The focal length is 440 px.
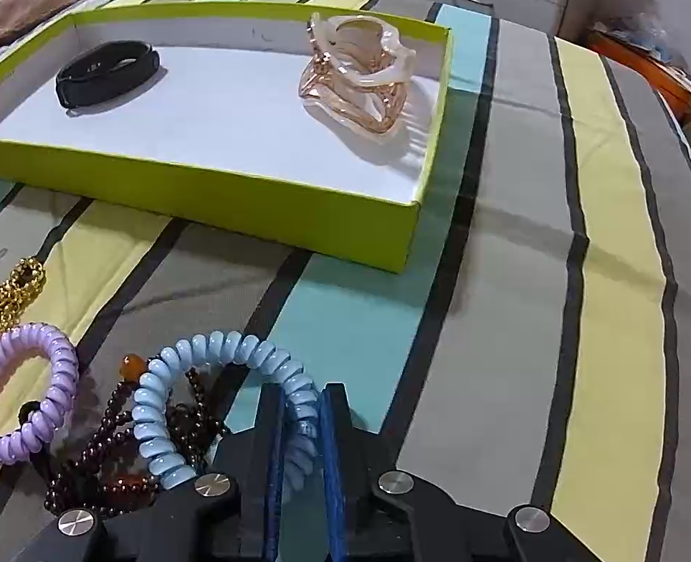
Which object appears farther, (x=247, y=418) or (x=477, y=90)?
(x=477, y=90)

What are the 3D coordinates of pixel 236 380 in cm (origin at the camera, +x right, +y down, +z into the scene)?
(-3.4, 3.1, 13.2)

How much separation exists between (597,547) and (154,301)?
0.172m

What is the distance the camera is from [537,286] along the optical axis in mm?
159

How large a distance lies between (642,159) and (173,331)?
0.273 metres

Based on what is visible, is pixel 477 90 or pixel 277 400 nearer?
pixel 277 400

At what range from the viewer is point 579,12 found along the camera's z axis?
760mm

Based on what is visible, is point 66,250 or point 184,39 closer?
point 66,250

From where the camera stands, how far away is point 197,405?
12.4 cm

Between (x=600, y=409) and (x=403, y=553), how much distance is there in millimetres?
104

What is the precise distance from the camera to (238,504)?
0.073 meters

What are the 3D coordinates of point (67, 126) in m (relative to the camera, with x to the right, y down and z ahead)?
(-0.154, -0.089, 0.201)

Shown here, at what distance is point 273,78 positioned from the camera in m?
0.227

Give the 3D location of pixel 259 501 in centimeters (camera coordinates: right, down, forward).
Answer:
(-1.5, 4.1, 7.3)

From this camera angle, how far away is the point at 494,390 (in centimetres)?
13.5

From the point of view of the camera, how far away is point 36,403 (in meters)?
0.115

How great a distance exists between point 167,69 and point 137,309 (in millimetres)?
171

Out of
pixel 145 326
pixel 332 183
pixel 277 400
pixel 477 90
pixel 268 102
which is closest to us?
pixel 277 400

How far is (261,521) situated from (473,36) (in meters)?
0.339

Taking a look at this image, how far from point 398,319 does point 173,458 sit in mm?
84

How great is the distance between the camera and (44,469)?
102 millimetres

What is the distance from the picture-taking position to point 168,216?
168 mm

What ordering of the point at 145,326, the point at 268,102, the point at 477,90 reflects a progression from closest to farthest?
the point at 145,326 → the point at 268,102 → the point at 477,90
